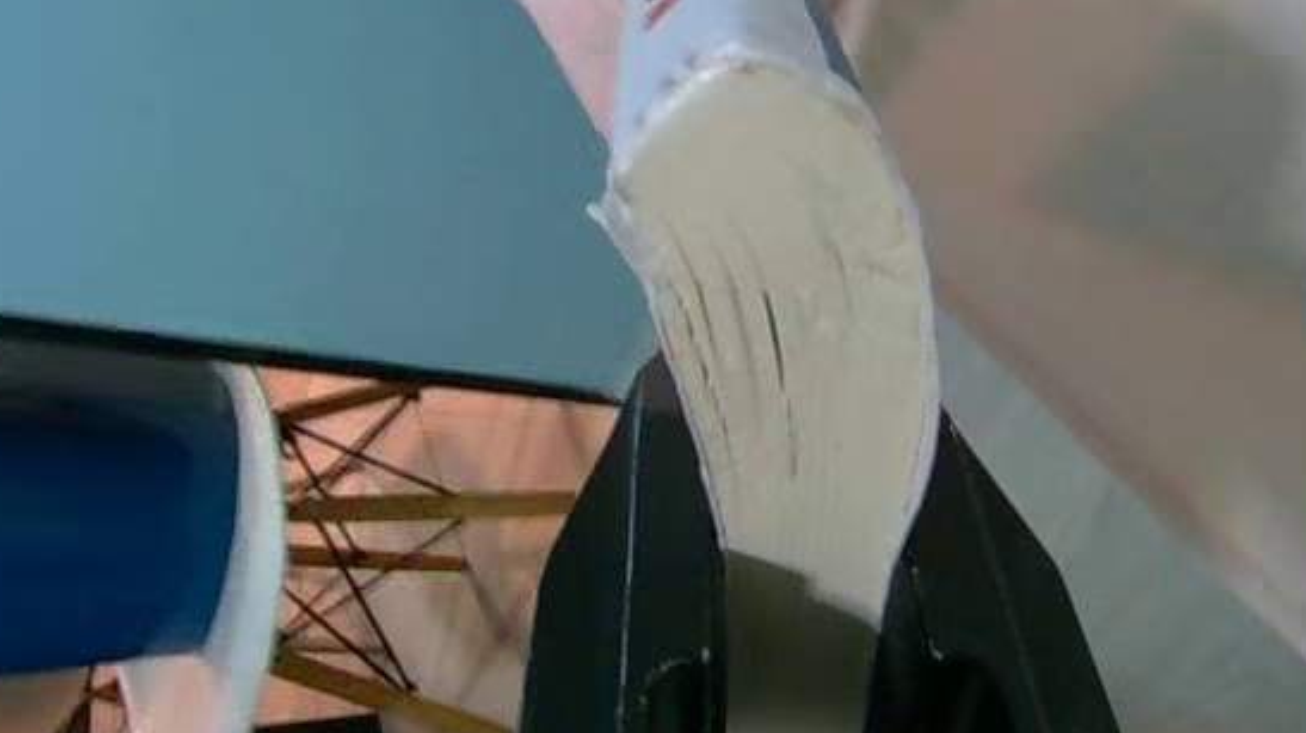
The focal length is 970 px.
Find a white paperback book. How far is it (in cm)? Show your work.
Location: (755, 204)
Endpoints: (648, 294), (919, 239)
Apparent span = √((919 − 648)² + (294 − 239)²) = 277 px
Physical span ≈ 1.8 cm
Depth = focal length × physical span / apparent span = 970 × 1.8 / 277 = 6.3 cm
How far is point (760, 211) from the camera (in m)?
0.063
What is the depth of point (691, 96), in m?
0.062
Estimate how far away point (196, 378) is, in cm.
95.2
